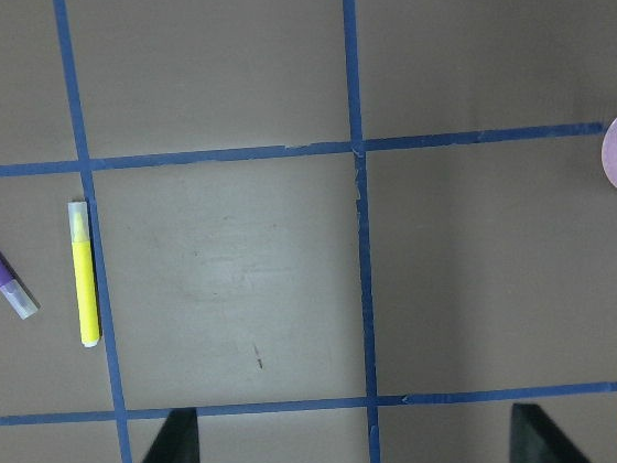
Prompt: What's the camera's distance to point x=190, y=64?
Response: It's roughly 43.1 cm from the lens.

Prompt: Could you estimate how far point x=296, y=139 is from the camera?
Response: 43.9 cm, roughly.

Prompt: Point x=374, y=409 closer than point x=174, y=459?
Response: no

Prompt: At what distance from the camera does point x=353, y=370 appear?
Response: Around 47.3 cm.

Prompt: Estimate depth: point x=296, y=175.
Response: 44.4 cm.

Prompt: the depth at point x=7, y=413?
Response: It's 49.1 cm away.

